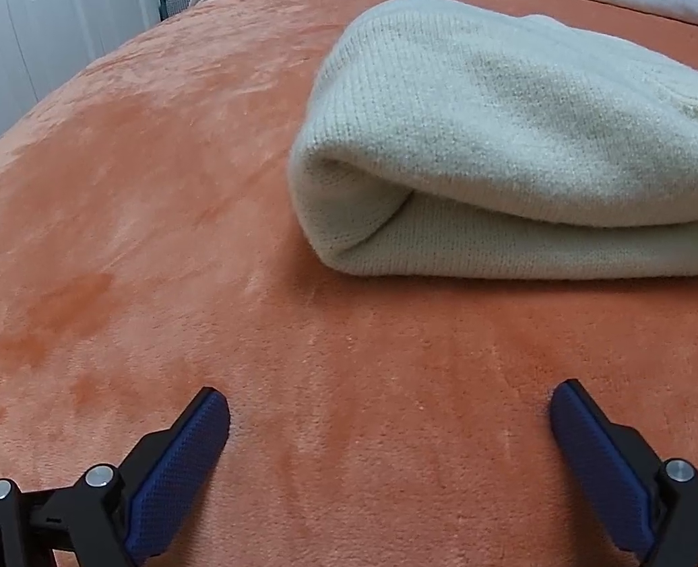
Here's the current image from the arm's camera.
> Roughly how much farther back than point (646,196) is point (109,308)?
Point (109,308) is farther by 3.8 centimeters.
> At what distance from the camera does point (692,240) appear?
Depth: 11.8 centimeters.
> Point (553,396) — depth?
10.2 centimeters, roughly.
